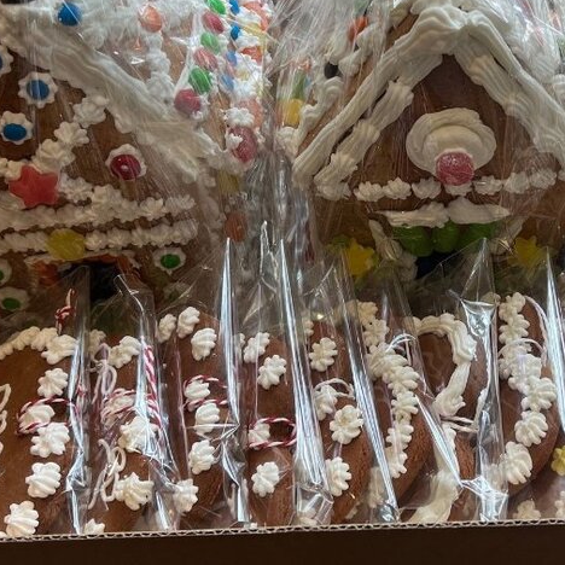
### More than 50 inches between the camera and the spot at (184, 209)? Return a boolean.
false

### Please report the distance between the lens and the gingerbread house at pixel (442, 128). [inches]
22.5 inches

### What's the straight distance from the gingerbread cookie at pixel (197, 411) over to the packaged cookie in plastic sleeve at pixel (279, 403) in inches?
1.4 inches

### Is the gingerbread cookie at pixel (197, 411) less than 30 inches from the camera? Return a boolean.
true

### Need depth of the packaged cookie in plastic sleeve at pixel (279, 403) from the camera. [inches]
23.0 inches

